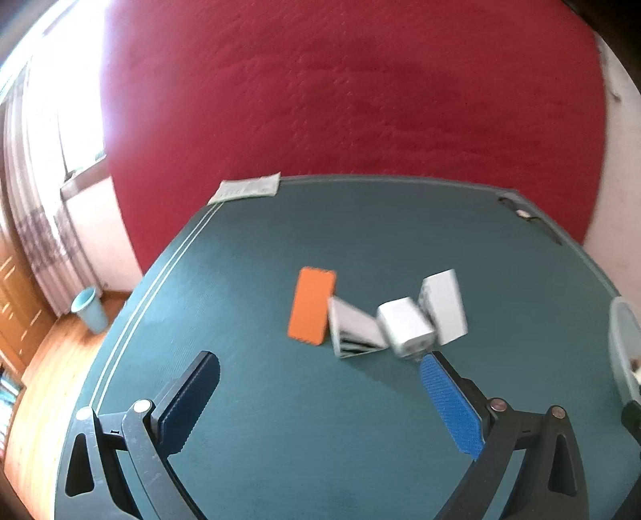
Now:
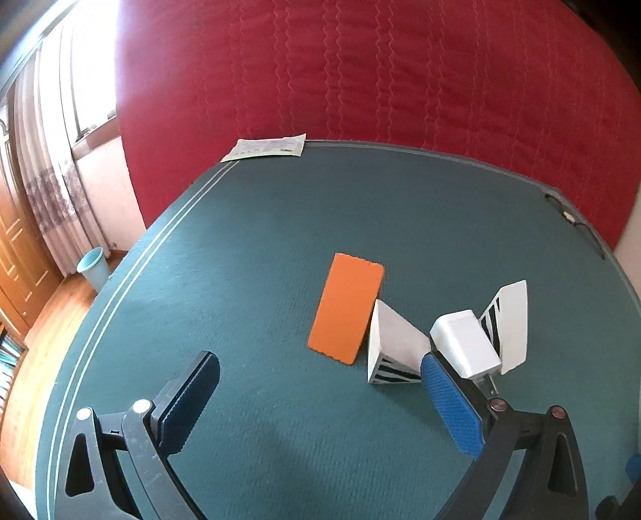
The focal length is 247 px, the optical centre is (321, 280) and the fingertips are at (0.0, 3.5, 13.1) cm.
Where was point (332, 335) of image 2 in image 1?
[303, 325]
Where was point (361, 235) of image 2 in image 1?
[325, 253]
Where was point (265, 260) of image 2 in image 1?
[252, 280]
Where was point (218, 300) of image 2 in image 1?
[218, 313]
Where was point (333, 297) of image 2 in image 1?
[302, 298]
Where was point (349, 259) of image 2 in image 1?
[311, 270]
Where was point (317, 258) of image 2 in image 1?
[291, 273]
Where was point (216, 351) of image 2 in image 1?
[215, 352]
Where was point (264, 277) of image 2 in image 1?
[251, 292]
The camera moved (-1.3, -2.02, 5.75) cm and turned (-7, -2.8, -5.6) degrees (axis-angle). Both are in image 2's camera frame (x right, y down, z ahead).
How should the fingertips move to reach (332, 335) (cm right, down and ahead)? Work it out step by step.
In image 1: (303, 325)
Lens distortion: small
Without the rotation = (303, 325) rotated by (7, 2.8, 5.6) degrees = (312, 293)
Shift in y = 293 - 335 = -42 px
Pixels from centre = 293 - 280 = 13 px
Depth = (focal length × move down - pixels from centre × move ahead) / shift = (247 × (-2.02) - 13 × 5.75) / (-42) = (-498.94 - 74.75) / (-42) = -573.69 / (-42) = 13.7 cm
Right of the camera = (x - centre x) × depth / focal length = (332 - 321) × 13.7 / 247 = 0.6 cm
Down from the camera = (y - centre y) × depth / focal length = (335 - 280) × 13.7 / 247 = 3.1 cm
Offset = (right, down, depth) - fingertips = (0.6, 3.1, 13.7) - (0.0, 3.5, 13.1) = (0.6, -0.4, 0.6) cm
Between the fingers? maybe
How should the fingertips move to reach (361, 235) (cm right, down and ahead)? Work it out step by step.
In image 1: (325, 253)
Lens distortion: small
Without the rotation = (325, 253) rotated by (7, 2.8, 5.6) degrees = (341, 223)
Shift in x = 341 - 361 = -20 px
Pixels from centre = 341 - 321 = 20 px
Depth = (focal length × move right - pixels from centre × move ahead) / shift = (247 × (-1.3) - 20 × 5.75) / (-20) = (-321.1 - 115) / (-20) = -436.1 / (-20) = 21.8 cm
Right of the camera = (x - centre x) × depth / focal length = (361 - 321) × 21.8 / 247 = 3.5 cm
Down from the camera = (y - centre y) × depth / focal length = (235 - 280) × 21.8 / 247 = -4.0 cm
Offset = (right, down, depth) - fingertips = (3.5, -4.0, 21.8) - (0.0, 3.5, 13.1) = (3.5, -7.5, 8.7) cm
Between the fingers? no
